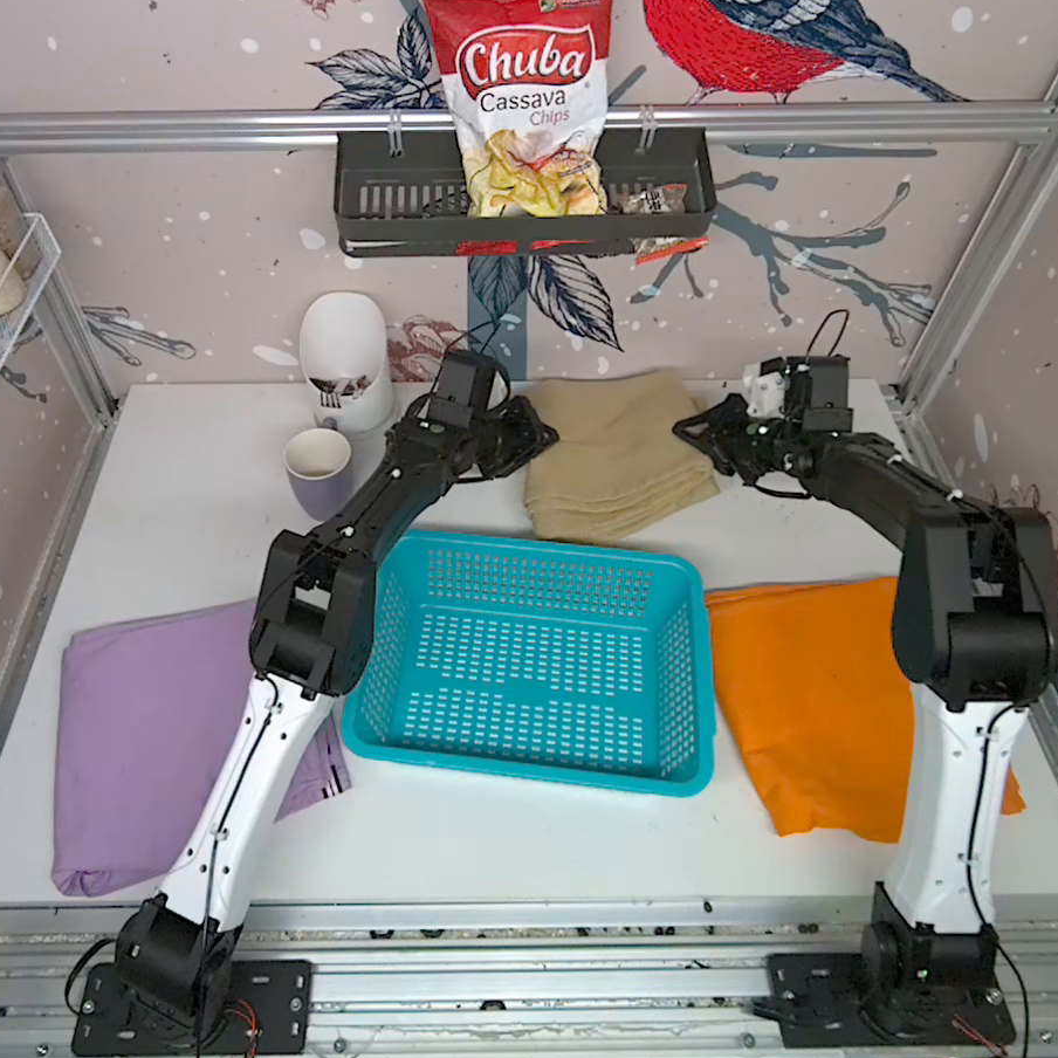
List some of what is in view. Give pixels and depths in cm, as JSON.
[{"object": "red Chuba chips bag", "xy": [523, 63], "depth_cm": 81.3}, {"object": "small glass spice jar", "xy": [4, 220], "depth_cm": 87.0}]
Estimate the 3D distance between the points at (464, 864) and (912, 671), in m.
0.457
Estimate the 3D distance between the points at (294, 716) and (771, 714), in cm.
52.1
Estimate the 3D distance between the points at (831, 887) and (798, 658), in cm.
23.1
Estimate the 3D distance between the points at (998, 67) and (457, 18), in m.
0.608
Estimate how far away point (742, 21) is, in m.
0.901
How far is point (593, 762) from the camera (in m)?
0.895
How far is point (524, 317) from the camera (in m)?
1.201
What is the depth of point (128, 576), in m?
1.059
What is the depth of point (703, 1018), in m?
0.747
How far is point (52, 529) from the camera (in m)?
1.152
